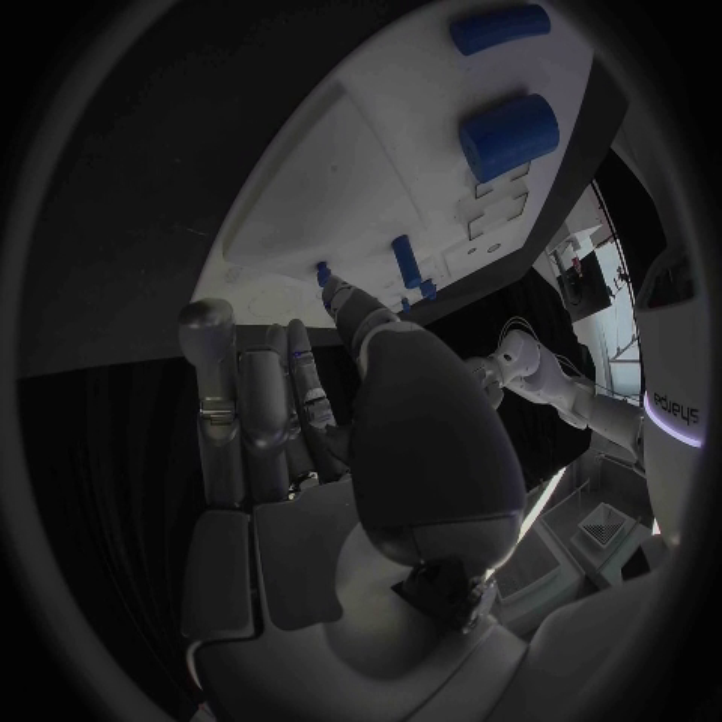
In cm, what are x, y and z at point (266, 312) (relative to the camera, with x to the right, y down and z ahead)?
(-10.5, -4.6, 22.6)

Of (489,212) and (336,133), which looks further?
(489,212)

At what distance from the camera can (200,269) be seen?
0.128 meters

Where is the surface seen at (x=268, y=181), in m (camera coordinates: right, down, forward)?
(-0.043, -0.071, 0.080)

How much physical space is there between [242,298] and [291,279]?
0.171ft

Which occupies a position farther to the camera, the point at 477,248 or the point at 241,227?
the point at 477,248

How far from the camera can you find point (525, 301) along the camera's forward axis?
3.690 feet

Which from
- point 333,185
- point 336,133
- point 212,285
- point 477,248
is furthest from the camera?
point 477,248

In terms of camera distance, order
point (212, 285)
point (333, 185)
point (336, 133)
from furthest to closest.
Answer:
point (212, 285), point (333, 185), point (336, 133)

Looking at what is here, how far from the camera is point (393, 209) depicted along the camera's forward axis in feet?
0.425

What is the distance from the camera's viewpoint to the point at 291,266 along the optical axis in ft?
0.485

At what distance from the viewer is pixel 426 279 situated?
298 millimetres

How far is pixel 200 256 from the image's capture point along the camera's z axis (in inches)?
4.61

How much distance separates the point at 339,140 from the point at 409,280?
0.352ft

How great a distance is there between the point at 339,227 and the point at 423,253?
139mm

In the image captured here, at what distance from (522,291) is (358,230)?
1.582 m

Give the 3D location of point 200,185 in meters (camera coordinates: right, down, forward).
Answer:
(-0.086, -0.077, 0.077)

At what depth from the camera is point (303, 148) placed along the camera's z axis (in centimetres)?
7.1

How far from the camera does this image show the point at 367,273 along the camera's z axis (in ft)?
0.684

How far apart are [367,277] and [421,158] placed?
121mm

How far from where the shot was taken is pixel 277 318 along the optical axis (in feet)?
0.820

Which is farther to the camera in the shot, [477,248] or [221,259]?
[477,248]

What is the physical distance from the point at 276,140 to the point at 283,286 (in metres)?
0.123
